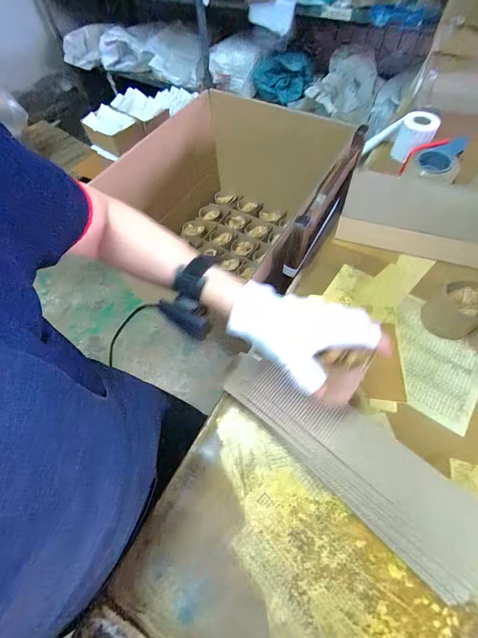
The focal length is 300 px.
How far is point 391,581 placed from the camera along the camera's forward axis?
0.37 m

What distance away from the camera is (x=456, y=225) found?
681 millimetres

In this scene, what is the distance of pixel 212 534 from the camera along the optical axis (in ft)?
1.33

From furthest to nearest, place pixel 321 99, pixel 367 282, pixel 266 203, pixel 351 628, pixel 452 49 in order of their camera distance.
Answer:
pixel 321 99 → pixel 266 203 → pixel 452 49 → pixel 367 282 → pixel 351 628

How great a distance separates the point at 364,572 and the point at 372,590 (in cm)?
1.9

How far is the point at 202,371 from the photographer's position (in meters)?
1.41

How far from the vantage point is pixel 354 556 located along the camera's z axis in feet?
1.26

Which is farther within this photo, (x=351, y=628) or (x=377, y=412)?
(x=377, y=412)

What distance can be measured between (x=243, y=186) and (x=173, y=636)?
122.0cm

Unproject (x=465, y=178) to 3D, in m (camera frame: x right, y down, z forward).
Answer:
(0.514, -0.318, 0.682)

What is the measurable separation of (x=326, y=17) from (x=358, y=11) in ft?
0.41

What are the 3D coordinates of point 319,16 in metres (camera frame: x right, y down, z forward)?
(0.338, -1.266, 1.257)

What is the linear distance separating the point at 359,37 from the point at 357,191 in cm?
119.3

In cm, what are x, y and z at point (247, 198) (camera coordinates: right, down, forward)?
(3.5, -48.9, 122.0)

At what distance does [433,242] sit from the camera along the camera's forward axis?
0.64m

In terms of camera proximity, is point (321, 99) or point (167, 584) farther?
point (321, 99)

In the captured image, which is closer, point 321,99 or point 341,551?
point 341,551

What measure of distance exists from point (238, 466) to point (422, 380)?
334 mm

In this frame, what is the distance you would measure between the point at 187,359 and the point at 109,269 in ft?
2.20

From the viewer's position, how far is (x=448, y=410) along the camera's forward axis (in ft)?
1.55

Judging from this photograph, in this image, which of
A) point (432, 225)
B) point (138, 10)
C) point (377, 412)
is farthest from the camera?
point (138, 10)

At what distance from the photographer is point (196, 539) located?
0.41 meters

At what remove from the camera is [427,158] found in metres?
0.72
